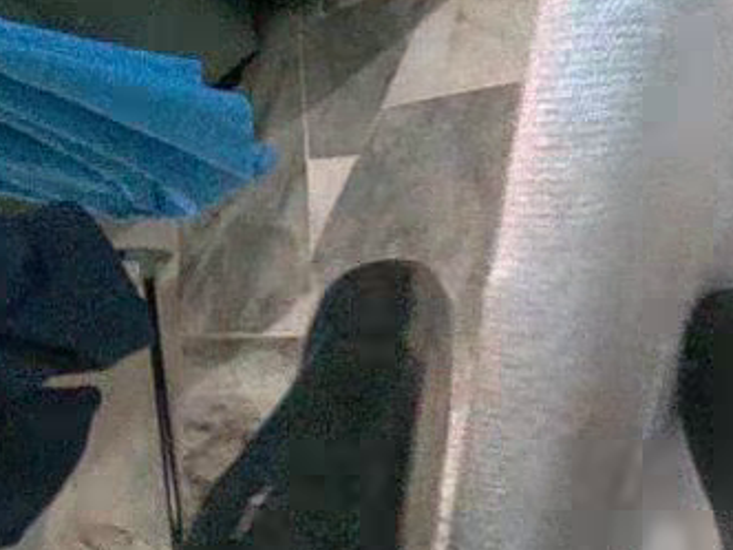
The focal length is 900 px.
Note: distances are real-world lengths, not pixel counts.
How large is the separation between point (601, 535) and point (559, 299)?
26 millimetres

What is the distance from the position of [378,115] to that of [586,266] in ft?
3.545

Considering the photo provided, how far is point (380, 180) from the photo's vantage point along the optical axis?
111.5cm

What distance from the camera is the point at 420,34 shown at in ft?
3.621

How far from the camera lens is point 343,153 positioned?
1.170m

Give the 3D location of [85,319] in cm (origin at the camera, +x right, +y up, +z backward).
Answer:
(-21.0, -3.3, -72.4)

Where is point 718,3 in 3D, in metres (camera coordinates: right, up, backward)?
(0.028, 0.022, -0.068)

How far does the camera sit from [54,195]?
1.023 metres

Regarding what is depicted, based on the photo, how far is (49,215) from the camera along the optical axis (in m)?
0.698

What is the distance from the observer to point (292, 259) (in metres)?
1.208

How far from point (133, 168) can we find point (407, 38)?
14.81 inches

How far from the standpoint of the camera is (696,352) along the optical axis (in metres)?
0.082

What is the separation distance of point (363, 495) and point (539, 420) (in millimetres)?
20

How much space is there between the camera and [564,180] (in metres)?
0.070

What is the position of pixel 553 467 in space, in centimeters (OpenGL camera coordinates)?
(1.6, -1.7, -7.6)

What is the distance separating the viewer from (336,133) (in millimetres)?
1184
